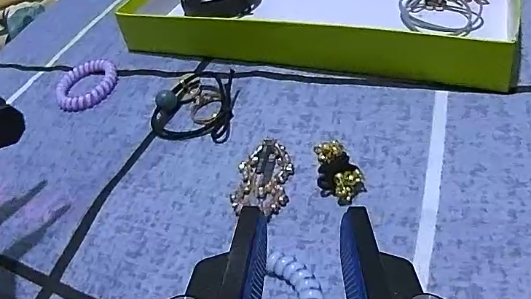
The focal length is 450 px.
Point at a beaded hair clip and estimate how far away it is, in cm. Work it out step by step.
Position in the image: (265, 178)
Opposite edges: (238, 172), (286, 183)
Size in pixels = √((286 - 238)² + (183 - 172)²) = 49 px
Real size ≈ 2.5 cm
Depth = focal length · real size / size in pixels = 450 · 2.5 / 49 = 23.0 cm
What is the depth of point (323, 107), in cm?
24.5
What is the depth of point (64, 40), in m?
0.373
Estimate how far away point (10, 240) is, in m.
0.198
